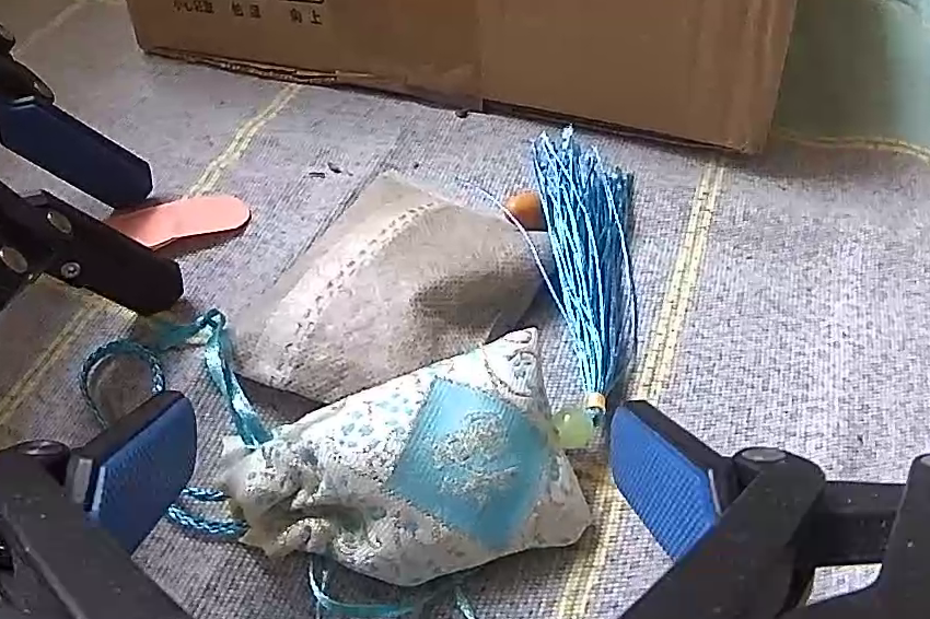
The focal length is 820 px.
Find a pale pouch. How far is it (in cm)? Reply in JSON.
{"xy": [442, 470], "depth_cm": 15.1}
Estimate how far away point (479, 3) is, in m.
0.247
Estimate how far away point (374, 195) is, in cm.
23.3
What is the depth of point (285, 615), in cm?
15.3
